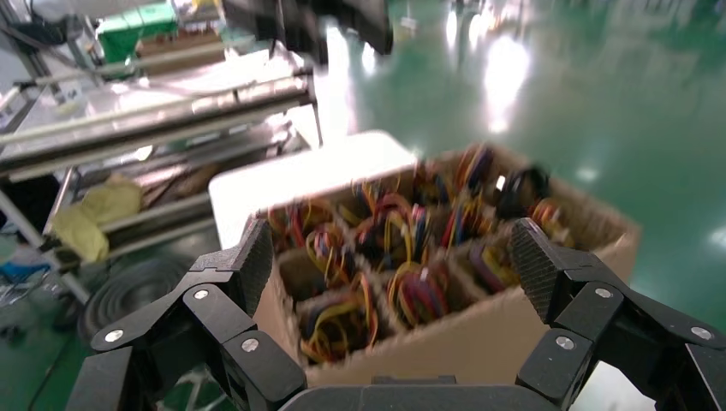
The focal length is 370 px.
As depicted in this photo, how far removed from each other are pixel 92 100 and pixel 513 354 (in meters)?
1.677

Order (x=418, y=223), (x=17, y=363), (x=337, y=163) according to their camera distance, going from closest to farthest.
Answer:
(x=418, y=223) < (x=337, y=163) < (x=17, y=363)

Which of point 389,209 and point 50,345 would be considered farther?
point 50,345

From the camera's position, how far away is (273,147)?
182.3 cm

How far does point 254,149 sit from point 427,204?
4.732 feet

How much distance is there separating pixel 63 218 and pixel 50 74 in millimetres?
946

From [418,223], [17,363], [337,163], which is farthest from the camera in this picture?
[17,363]

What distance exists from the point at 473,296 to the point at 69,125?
4.298 ft

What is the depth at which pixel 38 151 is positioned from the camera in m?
1.141

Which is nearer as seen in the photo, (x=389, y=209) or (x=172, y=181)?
(x=389, y=209)

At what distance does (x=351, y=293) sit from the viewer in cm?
40.3

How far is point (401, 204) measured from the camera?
470 millimetres

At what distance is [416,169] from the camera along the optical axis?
55.5 cm

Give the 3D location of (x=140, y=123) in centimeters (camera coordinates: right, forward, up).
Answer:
(-75.1, 123.9, 28.7)

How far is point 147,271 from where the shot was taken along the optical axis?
1078 millimetres

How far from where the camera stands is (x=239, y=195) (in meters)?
1.017

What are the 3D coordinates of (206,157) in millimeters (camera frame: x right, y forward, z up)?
(-775, 1816, 252)

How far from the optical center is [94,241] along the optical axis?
4.364 ft

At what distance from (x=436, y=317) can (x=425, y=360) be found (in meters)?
0.045

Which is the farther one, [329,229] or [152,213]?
[152,213]

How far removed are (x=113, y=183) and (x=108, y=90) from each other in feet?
1.254

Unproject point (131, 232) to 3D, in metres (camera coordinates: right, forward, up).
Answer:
(-0.921, 1.458, -0.090)

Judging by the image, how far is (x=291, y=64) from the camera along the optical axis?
1489 millimetres
